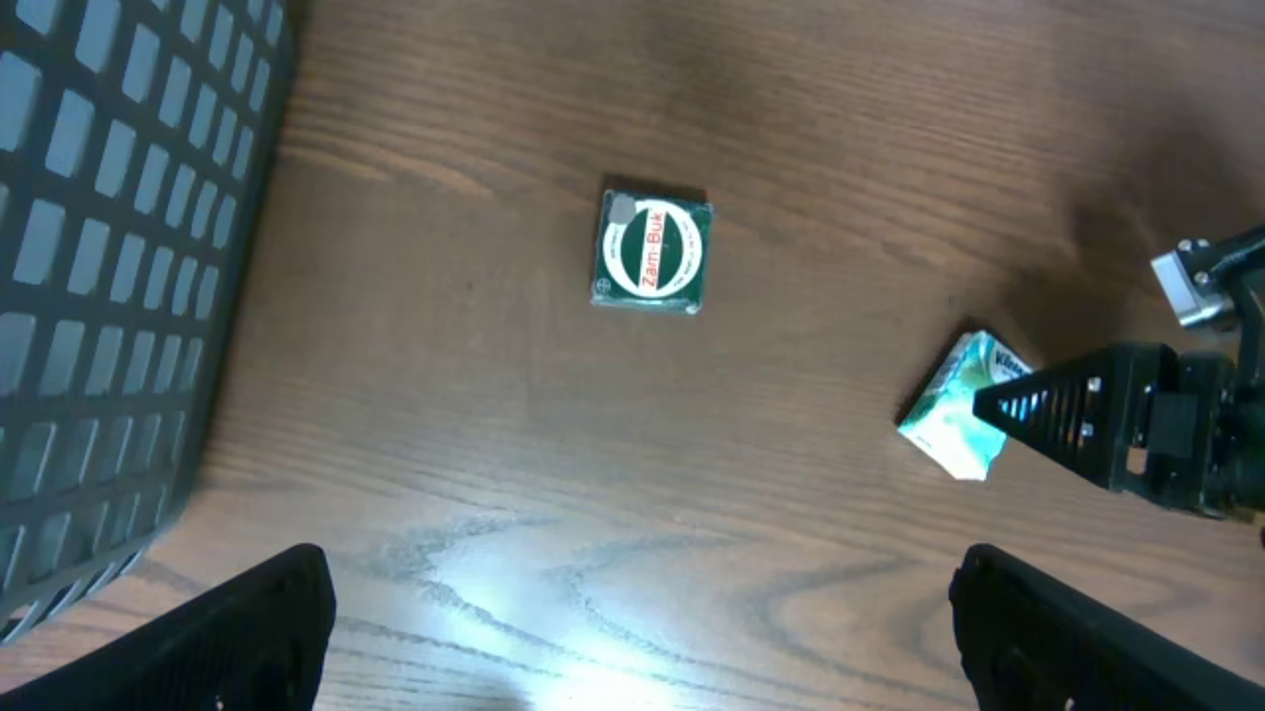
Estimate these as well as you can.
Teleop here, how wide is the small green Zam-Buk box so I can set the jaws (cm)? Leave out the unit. 6.1
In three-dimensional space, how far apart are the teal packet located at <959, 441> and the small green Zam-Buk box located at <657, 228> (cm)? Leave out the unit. 21.3
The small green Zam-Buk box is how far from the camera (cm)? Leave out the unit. 36.3
